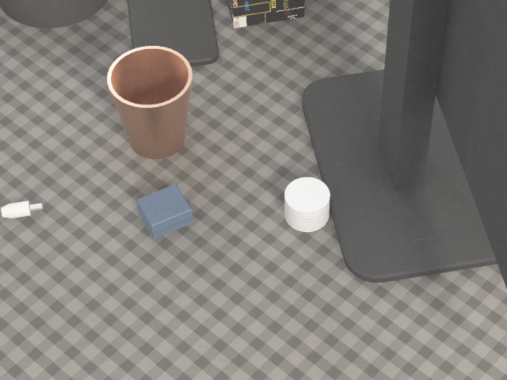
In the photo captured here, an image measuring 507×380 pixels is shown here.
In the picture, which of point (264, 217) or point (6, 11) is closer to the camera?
point (264, 217)

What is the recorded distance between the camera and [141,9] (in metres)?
1.20

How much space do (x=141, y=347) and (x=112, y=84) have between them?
221mm

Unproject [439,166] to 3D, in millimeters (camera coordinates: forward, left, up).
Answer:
(1065, -155, 20)

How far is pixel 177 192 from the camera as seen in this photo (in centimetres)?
104.2

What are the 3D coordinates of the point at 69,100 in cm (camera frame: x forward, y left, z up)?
(113.5, 16.4, 8.0)

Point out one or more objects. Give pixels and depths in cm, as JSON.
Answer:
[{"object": "cup", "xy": [152, 86], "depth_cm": 109.3}, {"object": "cap", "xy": [306, 204], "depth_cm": 102.3}]

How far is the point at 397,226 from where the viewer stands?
3.370 feet

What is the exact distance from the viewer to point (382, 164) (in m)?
1.07

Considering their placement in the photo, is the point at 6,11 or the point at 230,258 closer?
the point at 230,258

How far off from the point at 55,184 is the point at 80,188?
0.072 ft

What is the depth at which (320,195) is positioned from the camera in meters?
1.03

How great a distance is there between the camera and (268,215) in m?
1.05

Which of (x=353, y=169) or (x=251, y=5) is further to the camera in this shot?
(x=251, y=5)

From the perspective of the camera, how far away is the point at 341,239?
1.02 meters

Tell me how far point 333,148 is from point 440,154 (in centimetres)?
8.9

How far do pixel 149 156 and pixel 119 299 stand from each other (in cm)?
14.4

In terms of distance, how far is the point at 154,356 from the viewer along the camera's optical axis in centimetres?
96.8
